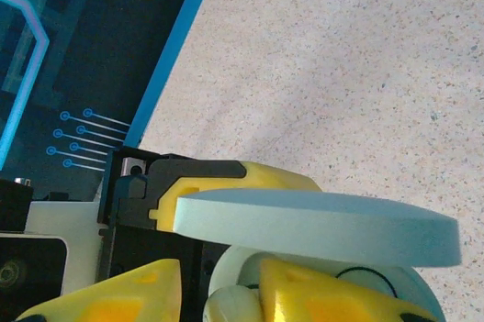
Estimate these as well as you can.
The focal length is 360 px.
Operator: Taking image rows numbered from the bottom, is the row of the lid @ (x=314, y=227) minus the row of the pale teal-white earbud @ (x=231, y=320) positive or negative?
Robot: Positive
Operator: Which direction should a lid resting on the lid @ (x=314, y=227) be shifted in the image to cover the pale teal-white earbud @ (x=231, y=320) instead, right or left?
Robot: Left
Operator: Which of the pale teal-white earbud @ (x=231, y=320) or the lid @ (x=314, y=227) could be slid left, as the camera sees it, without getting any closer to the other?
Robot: The pale teal-white earbud
